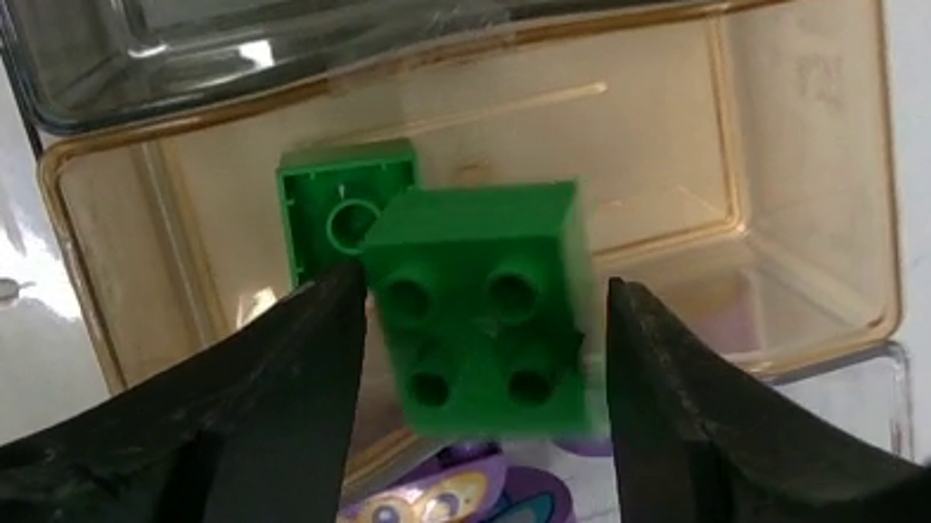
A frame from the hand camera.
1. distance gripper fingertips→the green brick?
approx. 0.7 centimeters
